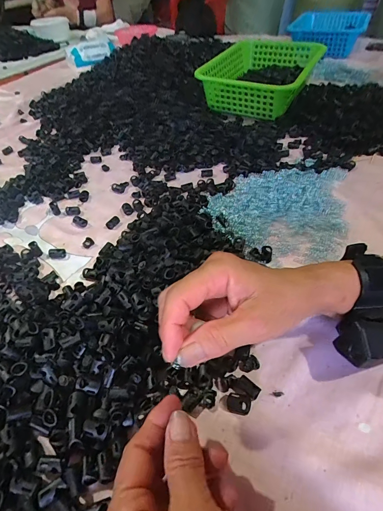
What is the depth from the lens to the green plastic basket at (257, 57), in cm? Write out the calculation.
Edge pixels: (194, 73), (305, 82)
True size parallel to the image plane ≈ 26.4 cm
Size in the image = √((305 − 194)² + (82 − 73)²) = 111 px
Focal length ≈ 310 px
Distance from the camera = focal length × true size / size in the image = 310 × 26.4 / 111 = 73.7 cm
